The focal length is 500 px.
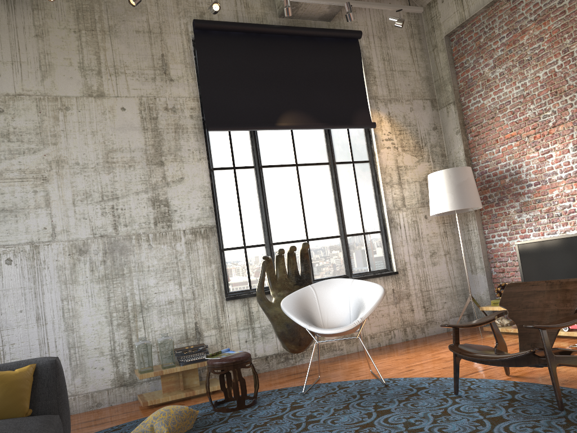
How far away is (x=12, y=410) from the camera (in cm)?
283

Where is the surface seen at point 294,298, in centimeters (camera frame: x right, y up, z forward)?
(7, -68, 518)

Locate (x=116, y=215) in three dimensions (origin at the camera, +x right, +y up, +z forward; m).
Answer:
(-1.98, 0.20, 5.74)

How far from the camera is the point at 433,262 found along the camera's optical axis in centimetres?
734

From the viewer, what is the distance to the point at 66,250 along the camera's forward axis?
5.49 metres

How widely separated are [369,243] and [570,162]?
268cm

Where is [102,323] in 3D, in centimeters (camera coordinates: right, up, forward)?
(-206, -100, 553)

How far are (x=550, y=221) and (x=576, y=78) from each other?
1.71 metres

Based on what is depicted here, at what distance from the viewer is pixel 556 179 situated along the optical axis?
241 inches

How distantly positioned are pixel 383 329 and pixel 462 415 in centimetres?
339

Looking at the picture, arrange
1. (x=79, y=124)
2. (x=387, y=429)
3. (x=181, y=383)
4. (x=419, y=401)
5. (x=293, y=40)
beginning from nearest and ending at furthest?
(x=387, y=429) < (x=419, y=401) < (x=181, y=383) < (x=79, y=124) < (x=293, y=40)

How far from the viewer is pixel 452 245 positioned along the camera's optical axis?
7511 mm

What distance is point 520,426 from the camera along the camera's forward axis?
310cm

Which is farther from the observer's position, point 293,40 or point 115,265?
point 293,40

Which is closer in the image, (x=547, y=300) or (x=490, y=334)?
(x=547, y=300)

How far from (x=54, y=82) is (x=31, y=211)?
1501 millimetres

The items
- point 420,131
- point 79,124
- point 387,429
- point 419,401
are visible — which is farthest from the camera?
point 420,131

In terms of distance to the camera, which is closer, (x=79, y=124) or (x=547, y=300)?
(x=547, y=300)

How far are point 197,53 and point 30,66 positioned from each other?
1.94 metres

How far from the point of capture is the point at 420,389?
14.1ft

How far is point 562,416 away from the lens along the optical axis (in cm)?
317

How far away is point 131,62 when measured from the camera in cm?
604

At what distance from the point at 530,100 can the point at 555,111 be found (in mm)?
392
